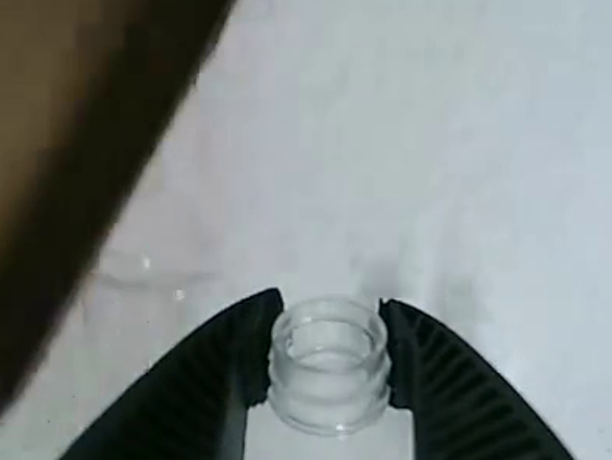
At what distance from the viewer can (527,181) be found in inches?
10.02

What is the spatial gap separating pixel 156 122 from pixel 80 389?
93mm

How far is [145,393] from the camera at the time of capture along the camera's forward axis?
10.9 cm

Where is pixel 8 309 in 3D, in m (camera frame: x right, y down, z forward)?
(-0.096, 0.026, 0.233)

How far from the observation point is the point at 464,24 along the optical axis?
245mm

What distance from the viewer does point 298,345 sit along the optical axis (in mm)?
135

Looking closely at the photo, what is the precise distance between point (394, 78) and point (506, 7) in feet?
0.159

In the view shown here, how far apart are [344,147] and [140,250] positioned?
0.076 m

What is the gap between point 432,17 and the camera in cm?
24.3

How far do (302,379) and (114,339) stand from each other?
0.413 feet

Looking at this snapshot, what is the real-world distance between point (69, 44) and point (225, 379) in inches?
6.11

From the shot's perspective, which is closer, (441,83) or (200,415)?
(200,415)

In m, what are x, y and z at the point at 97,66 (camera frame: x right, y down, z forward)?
(-0.067, -0.052, 0.231)

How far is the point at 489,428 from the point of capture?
0.333 ft

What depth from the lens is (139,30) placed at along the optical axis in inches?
9.16

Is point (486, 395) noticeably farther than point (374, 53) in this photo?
No

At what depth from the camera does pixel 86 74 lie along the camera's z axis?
231 millimetres

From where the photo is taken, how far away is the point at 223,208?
9.31 inches

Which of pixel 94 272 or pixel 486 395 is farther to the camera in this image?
pixel 94 272

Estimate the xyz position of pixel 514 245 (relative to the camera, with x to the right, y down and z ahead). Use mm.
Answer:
(77, 6, 256)
